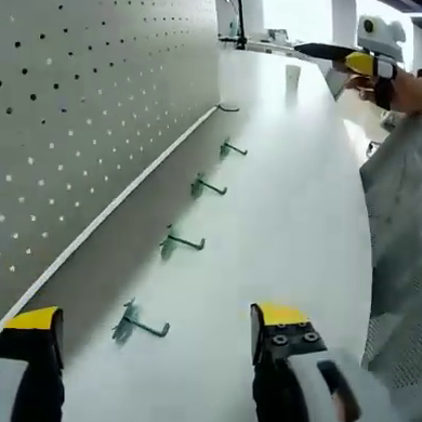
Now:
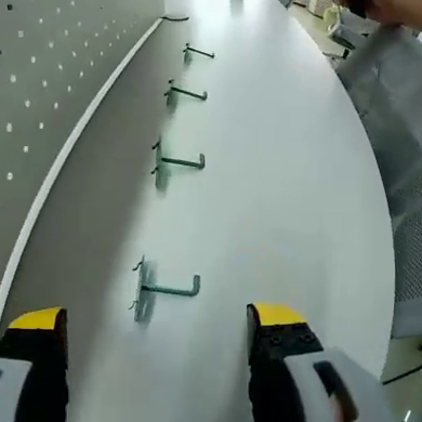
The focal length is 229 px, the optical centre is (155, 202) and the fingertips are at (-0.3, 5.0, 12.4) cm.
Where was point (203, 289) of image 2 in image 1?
[170, 334]
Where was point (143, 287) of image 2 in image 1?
[125, 318]
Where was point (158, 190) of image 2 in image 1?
[162, 259]
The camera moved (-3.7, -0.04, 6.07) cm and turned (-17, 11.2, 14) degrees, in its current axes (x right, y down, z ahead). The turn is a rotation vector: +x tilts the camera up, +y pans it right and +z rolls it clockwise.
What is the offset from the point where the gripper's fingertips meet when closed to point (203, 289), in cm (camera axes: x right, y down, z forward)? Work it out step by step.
Match in image 1: (170, 334)
Lens distortion: large, but it has little effect on this depth
Corrected for the turn = (170, 334) rotated by (17, -11.2, -14) degrees = (146, 253)
Parallax in x = 146 − 203 = -57 px
Pixels from centre = 146 − 155 = -9 px
Depth = (focal length × move right − pixels from centre × move ahead) ÷ parallax = (229 × (-3.7) − (-9) × 6.07) ÷ (-57) = (-847.3 − (-54.63)) ÷ (-57) = -792.67 ÷ (-57) = 13.9 cm
Right of the camera ≈ 3.2 cm
Down from the camera ≈ 5.6 cm
From the fingertips = (right, down, depth) − fingertips = (3.2, 5.6, 13.9) − (-0.3, 5.0, 12.4) = (3.5, 0.6, 1.5) cm
Would the fingertips close on that exact spot? maybe
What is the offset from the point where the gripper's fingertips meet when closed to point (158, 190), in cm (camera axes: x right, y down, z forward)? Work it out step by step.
Match in image 1: (162, 259)
Lens distortion: small
Corrected for the turn = (162, 259) rotated by (17, -11.2, -14) degrees = (123, 193)
Parallax in x = 123 − 158 = -35 px
Pixels from centre = 123 − 155 = -32 px
Depth = (focal length × move right − pixels from centre × move ahead) ÷ parallax = (229 × (-3.7) − (-32) × 6.07) ÷ (-35) = (-847.3 − (-194.24)) ÷ (-35) = -653.06 ÷ (-35) = 18.7 cm
Right of the camera = (x − centre x) × depth ÷ focal length = (158 − 155) × 18.7 ÷ 229 = 0.2 cm
Down from the camera = (y − centre y) × depth ÷ focal length = (190 − 202) × 18.7 ÷ 229 = -1.0 cm
From the fingertips = (right, down, depth) − fingertips = (0.2, -1.0, 18.7) − (-0.3, 5.0, 12.4) = (0.5, -6.0, 6.3) cm
Would the fingertips close on that exact spot? no
